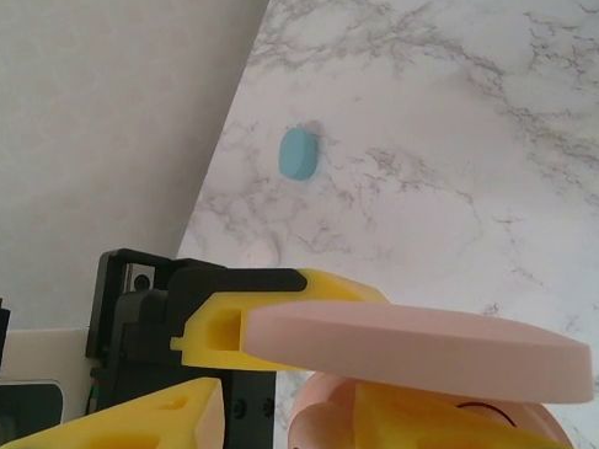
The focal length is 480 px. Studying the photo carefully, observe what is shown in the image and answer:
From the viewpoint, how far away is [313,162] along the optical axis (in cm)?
54.6

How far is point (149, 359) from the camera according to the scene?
131 millimetres

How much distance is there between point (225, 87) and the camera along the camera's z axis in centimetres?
76.5

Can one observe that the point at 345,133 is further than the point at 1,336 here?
Yes

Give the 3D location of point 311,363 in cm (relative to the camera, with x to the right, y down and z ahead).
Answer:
(0.2, 2.1, 7.4)

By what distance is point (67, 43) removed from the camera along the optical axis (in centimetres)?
59.5

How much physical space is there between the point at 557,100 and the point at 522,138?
3.8 cm

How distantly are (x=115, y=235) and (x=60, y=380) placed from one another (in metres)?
0.617

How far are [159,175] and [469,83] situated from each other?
0.478 metres

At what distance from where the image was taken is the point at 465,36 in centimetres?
44.6

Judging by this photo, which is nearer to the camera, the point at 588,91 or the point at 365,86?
the point at 588,91

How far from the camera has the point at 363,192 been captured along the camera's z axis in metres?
0.494

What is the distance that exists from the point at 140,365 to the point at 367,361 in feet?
0.301

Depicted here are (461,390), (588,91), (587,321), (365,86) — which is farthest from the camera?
(365,86)

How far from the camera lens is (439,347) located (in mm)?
67

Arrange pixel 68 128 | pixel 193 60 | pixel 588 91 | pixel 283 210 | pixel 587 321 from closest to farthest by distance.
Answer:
1. pixel 587 321
2. pixel 588 91
3. pixel 283 210
4. pixel 68 128
5. pixel 193 60

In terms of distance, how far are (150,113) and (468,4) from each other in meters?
0.453

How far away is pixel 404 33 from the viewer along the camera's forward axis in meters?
0.499

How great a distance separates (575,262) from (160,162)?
0.574m

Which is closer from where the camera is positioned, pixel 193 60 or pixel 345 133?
pixel 345 133

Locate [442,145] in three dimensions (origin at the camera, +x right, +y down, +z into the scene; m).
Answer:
(0.130, -0.072, 0.440)

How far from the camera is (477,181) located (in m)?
0.409

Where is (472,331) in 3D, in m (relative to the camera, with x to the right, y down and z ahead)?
(0.026, 0.016, 0.073)
